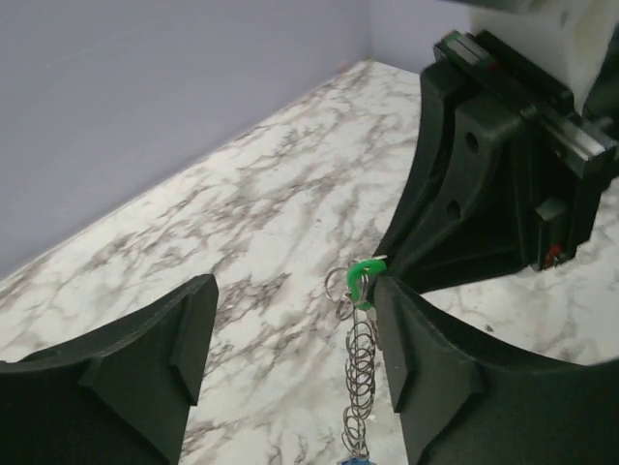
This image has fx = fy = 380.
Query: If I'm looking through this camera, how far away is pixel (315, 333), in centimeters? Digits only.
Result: 46.1
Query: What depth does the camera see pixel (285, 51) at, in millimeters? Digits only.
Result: 756
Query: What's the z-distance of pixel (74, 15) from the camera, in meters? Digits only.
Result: 0.491
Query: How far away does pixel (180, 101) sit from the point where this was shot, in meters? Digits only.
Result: 0.654
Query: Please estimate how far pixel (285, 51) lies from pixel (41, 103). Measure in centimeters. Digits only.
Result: 44.2
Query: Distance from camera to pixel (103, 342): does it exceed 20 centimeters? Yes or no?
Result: No.
